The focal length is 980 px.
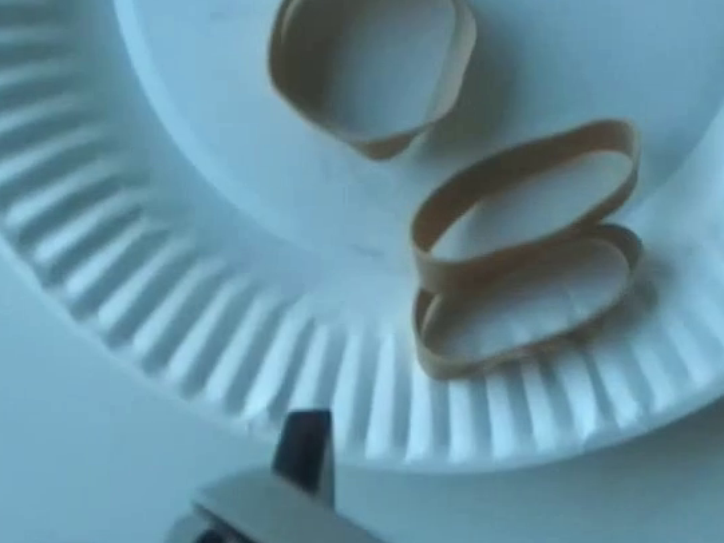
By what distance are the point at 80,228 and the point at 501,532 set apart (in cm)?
12.0

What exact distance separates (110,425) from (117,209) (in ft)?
0.166

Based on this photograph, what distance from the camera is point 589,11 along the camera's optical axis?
0.708 feet

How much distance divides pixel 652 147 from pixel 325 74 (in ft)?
0.247

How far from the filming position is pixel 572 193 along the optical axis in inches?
8.74

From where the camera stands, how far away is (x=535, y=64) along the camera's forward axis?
0.714 feet

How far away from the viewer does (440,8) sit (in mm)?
216

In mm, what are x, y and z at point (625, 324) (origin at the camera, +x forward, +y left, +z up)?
(225, -61, -12)

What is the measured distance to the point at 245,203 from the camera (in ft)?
0.729

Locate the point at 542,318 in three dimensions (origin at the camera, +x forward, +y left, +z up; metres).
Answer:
(0.225, -0.042, -0.011)

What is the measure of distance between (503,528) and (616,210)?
8.0cm

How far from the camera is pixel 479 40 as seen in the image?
21.7cm

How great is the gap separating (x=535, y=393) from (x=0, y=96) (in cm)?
13.5

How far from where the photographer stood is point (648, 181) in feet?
0.728

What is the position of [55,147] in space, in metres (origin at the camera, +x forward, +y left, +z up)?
(0.219, 0.066, 0.027)

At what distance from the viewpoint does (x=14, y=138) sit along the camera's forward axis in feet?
0.709

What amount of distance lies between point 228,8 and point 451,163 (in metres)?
0.059

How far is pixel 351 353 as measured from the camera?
22.6cm
